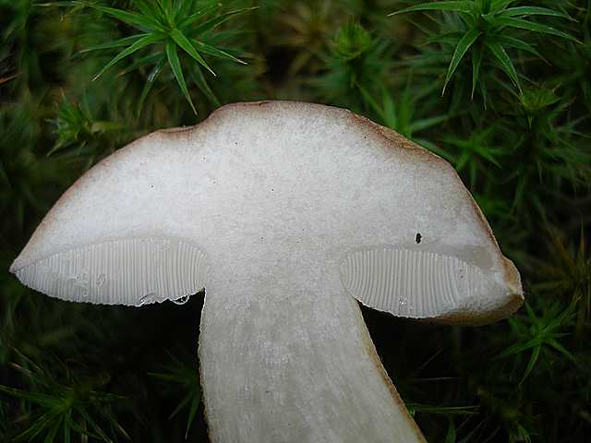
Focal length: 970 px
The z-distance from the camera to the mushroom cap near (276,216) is 0.150 m.
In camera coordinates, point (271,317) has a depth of 0.147 m.
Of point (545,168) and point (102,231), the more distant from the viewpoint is point (545,168).
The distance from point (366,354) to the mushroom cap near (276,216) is 0.025 m.
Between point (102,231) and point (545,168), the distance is 0.081 m.
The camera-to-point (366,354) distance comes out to 0.147 m.
